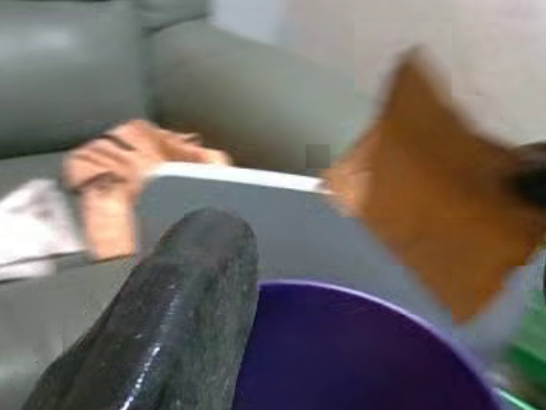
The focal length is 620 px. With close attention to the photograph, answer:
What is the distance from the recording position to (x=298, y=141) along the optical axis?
34.01 inches

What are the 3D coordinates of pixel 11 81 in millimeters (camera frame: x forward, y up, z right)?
(956, 182, -378)

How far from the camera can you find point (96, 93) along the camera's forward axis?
1020mm

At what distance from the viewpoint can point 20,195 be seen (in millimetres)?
860

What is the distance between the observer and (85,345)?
69 mm

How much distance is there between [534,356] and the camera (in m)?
0.795

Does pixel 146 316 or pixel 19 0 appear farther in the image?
pixel 19 0

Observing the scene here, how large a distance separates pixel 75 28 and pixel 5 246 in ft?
1.326

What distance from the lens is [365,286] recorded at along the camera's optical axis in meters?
0.560

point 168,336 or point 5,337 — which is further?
point 5,337

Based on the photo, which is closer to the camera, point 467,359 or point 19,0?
point 467,359

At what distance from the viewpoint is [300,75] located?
97.4 centimetres

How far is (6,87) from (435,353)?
0.763 meters

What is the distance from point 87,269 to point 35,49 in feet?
1.329

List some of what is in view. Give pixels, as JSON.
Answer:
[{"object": "cardboard", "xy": [438, 201]}]

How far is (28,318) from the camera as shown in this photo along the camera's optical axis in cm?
66.3

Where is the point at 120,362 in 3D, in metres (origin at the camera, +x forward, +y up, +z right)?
(0.064, -0.016, -0.015)
